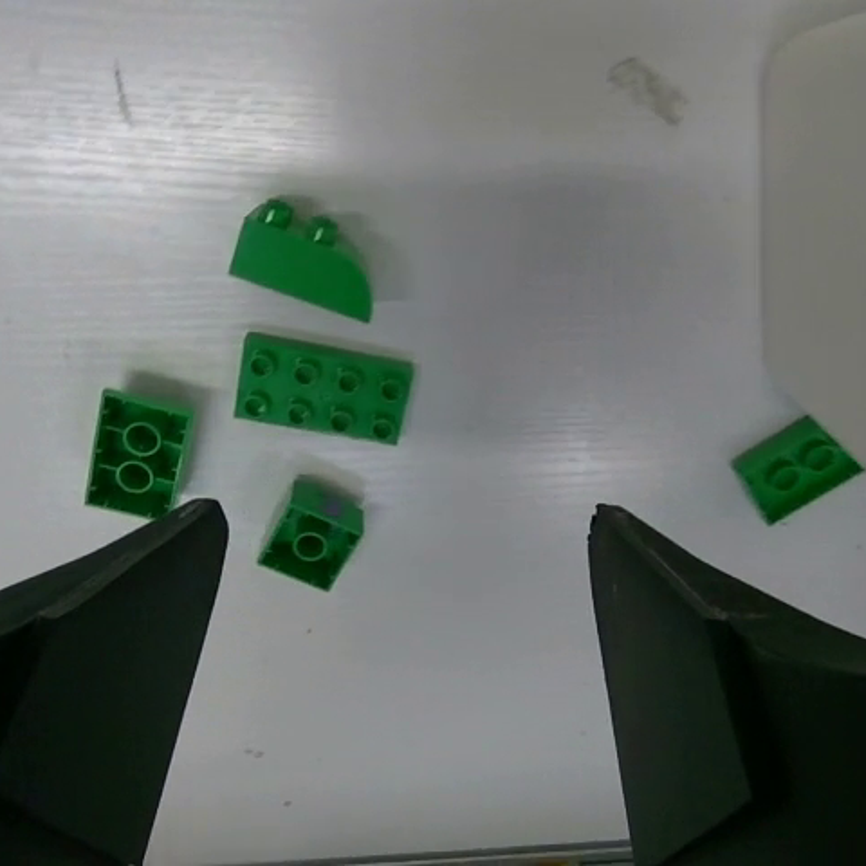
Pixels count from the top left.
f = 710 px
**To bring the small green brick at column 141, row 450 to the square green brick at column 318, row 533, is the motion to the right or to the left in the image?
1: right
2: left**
1

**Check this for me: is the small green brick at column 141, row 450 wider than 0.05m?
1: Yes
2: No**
2

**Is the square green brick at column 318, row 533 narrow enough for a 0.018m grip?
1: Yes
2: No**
2

